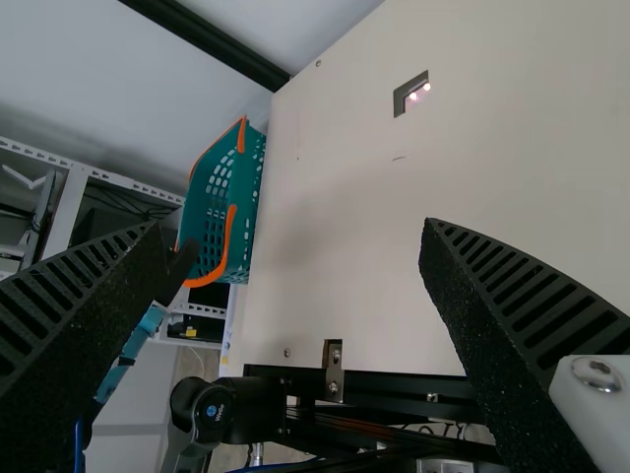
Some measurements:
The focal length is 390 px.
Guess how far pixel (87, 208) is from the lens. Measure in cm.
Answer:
approx. 127.9 cm
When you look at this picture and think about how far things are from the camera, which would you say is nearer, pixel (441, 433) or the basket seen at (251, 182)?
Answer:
pixel (441, 433)
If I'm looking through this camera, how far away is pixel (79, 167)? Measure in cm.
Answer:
approx. 119.0 cm
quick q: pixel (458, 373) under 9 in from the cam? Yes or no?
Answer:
no
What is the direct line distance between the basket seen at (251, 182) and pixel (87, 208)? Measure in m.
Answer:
approx. 0.773 m
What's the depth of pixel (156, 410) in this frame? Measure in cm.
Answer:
approx. 256.6 cm
